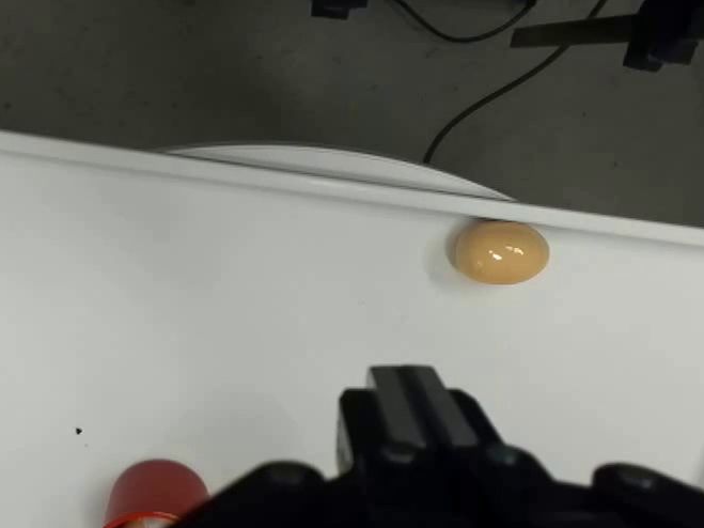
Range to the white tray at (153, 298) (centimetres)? About 59.6 cm.
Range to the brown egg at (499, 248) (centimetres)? About 54.5 cm.
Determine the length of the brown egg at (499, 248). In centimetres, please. About 6.3 cm.
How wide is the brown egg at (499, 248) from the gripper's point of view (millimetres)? About 44 mm.
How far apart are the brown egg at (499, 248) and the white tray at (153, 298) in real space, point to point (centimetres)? About 25.4 cm.
